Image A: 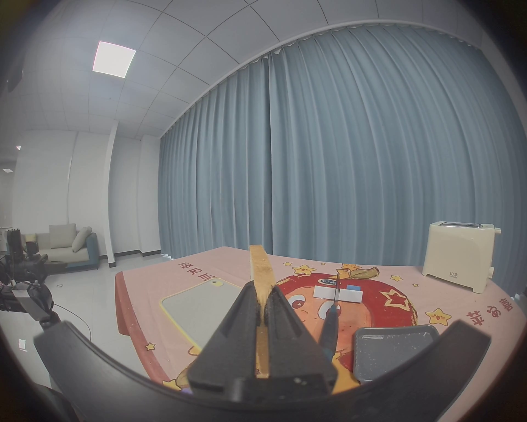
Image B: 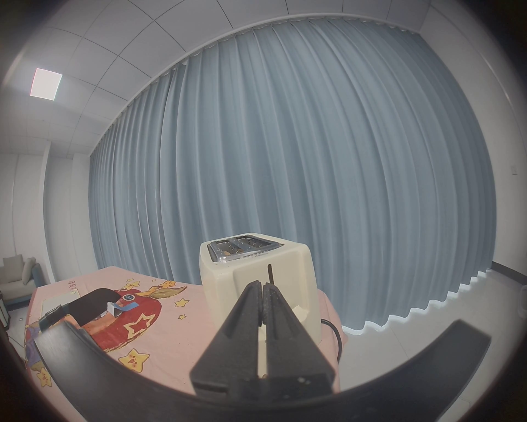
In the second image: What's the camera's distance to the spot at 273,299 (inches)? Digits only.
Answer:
2.9
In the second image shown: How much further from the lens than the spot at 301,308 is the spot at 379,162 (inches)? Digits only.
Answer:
20.6
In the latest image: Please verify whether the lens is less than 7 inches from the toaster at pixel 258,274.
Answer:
Yep.
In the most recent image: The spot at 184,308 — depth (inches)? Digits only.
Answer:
10.9
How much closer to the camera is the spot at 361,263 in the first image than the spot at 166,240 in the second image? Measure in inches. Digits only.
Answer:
7.3
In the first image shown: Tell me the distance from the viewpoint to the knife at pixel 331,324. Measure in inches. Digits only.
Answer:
6.1
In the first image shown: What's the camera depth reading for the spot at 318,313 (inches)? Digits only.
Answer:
9.6
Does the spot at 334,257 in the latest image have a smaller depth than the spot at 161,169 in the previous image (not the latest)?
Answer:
Yep.
